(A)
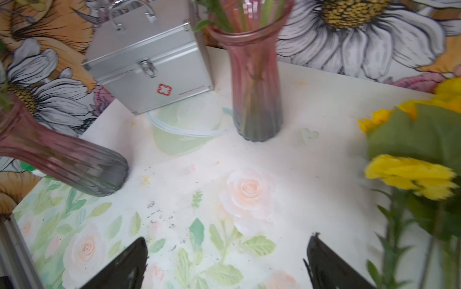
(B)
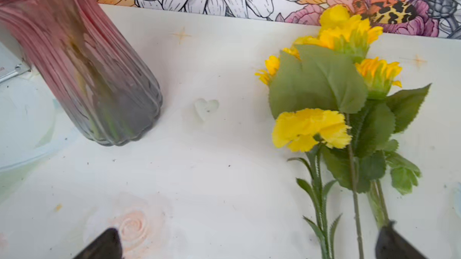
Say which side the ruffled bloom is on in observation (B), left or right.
right
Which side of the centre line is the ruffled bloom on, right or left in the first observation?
right
